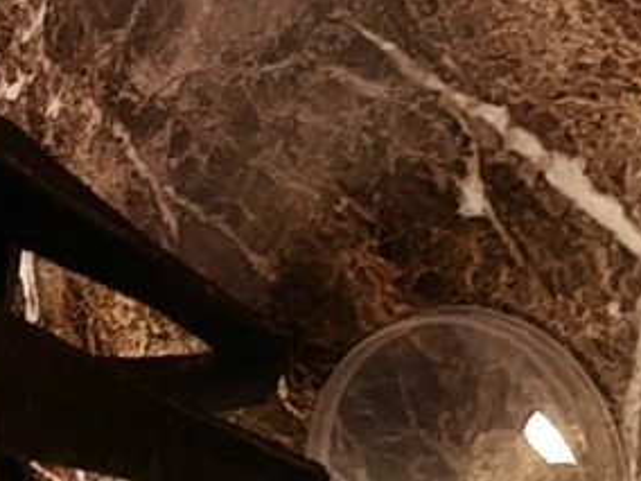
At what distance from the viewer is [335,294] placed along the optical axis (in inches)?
6.34

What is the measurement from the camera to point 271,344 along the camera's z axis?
6.04 inches

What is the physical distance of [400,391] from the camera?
0.148m

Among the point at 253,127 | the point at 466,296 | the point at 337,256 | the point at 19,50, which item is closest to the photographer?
the point at 466,296

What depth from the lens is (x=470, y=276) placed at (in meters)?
0.140

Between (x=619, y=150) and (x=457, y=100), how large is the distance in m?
0.035

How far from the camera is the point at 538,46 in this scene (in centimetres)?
13.4

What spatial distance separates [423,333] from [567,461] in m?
0.037

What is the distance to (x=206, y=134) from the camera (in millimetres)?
193

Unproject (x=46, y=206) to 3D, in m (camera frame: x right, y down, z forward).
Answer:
(-0.051, -0.006, 0.137)

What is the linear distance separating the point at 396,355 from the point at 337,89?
5.8cm

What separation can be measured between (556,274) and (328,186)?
0.056 metres

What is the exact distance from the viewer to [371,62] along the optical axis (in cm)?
16.0

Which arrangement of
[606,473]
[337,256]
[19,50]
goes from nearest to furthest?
[606,473]
[337,256]
[19,50]

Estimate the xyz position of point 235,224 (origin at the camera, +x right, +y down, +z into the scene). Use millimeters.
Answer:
(-20, -4, 183)

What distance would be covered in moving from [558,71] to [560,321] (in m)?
0.045

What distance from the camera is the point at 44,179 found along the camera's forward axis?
137 mm

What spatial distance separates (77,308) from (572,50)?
0.534 feet

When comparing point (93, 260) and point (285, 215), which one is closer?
point (93, 260)

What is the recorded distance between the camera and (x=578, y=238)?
0.126 meters

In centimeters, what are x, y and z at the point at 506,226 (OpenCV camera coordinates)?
(3.3, -0.2, 13.6)

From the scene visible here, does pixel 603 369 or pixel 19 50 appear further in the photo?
pixel 19 50
